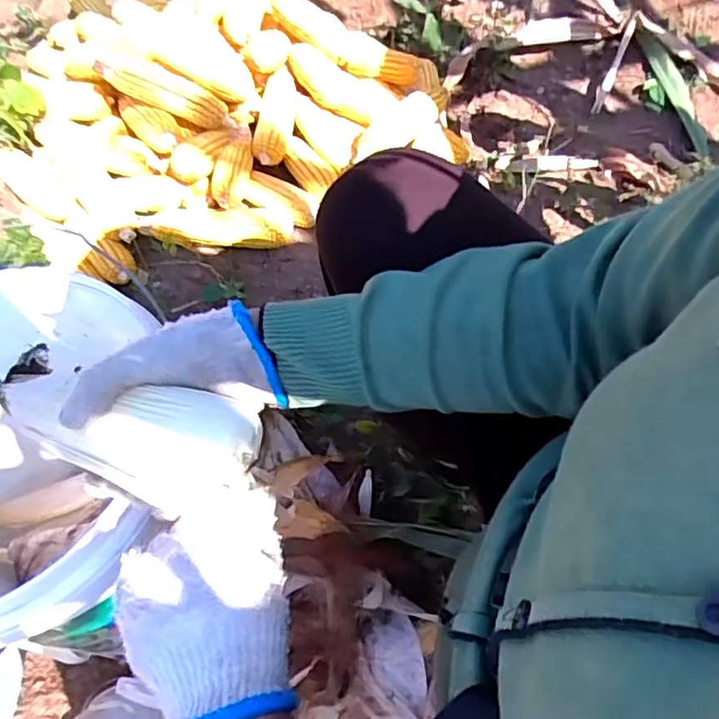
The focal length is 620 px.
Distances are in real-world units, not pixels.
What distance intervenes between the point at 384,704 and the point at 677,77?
1095 millimetres

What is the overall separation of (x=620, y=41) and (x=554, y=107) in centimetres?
17.5

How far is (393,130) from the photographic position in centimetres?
92.6

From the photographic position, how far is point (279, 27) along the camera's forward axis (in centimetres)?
103.9

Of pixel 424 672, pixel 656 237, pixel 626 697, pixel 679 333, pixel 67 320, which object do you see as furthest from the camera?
pixel 424 672

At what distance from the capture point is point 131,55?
2.870ft

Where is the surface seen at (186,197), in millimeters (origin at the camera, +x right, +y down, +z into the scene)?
(-256, -240, 909)

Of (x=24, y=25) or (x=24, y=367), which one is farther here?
(x=24, y=25)

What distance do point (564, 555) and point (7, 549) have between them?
663mm

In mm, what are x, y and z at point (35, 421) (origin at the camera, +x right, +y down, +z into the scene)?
(-204, 39, 385)

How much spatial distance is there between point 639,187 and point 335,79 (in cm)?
50.3

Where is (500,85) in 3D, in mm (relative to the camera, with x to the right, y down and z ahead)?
(259, -504, 1140)

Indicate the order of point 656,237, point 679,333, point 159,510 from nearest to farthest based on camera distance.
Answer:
point 679,333 → point 656,237 → point 159,510

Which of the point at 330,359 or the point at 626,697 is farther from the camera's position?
the point at 330,359

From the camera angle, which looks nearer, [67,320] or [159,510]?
[159,510]

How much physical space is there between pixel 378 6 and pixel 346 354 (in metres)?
1.112

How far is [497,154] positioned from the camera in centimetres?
99.8

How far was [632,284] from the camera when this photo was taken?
28.6 cm

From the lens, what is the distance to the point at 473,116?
3.663 feet

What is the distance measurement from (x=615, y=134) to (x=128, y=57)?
2.588 ft

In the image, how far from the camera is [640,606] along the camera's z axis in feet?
0.596

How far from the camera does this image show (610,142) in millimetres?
1057

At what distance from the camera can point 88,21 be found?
1050 millimetres
